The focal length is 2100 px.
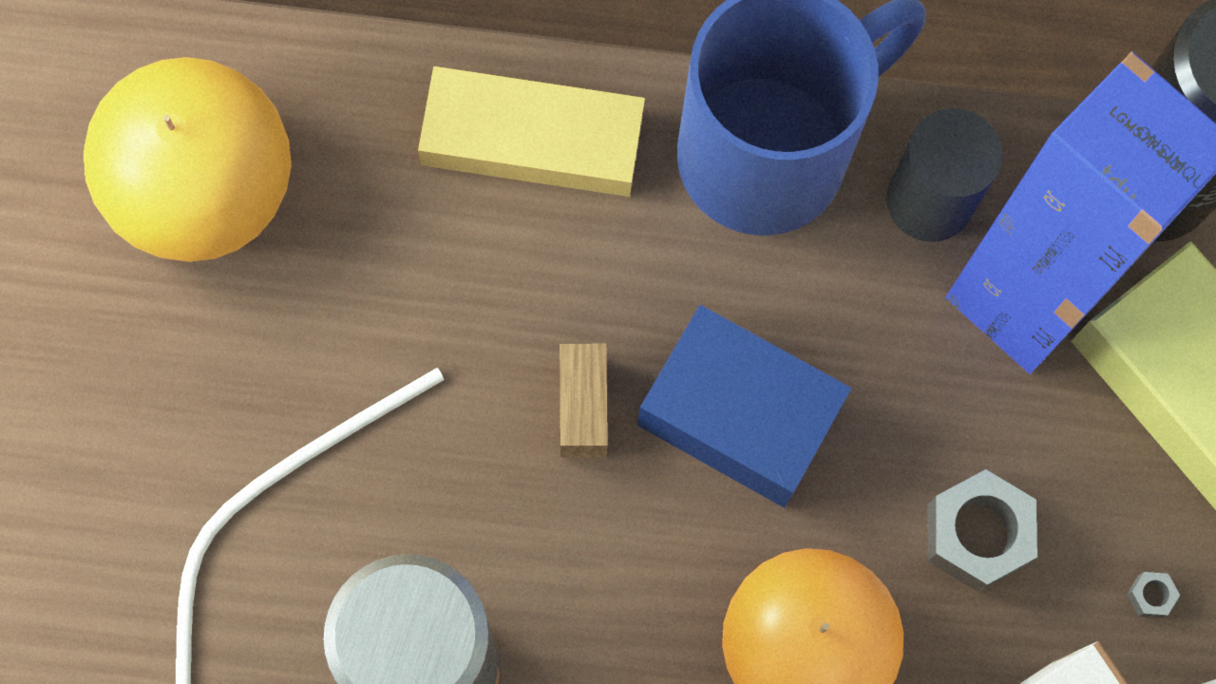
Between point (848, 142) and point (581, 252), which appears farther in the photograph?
point (581, 252)

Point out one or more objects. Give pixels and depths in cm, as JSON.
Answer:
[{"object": "nut", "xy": [1007, 508], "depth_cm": 80.9}, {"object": "mug", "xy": [782, 104], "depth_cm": 86.1}]

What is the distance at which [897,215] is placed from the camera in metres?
0.84

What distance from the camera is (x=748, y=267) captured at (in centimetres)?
84.8

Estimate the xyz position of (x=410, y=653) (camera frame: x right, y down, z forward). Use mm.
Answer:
(-63, 100, 673)

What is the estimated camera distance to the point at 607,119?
2.766 ft

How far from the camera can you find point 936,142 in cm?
80.1

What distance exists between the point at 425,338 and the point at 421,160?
0.240ft

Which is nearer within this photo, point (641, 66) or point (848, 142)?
point (848, 142)

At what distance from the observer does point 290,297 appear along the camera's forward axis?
0.84 meters

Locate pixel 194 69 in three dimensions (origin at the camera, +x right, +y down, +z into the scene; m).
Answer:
(-0.157, -0.103, 0.796)

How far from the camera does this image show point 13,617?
807 millimetres

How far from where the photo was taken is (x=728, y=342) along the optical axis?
80.5 centimetres

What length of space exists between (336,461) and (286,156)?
120mm

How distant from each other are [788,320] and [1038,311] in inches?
4.22

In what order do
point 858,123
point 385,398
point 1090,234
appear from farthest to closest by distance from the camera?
1. point 385,398
2. point 858,123
3. point 1090,234

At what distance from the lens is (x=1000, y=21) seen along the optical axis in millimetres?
1866

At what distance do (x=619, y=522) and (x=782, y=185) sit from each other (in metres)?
0.15
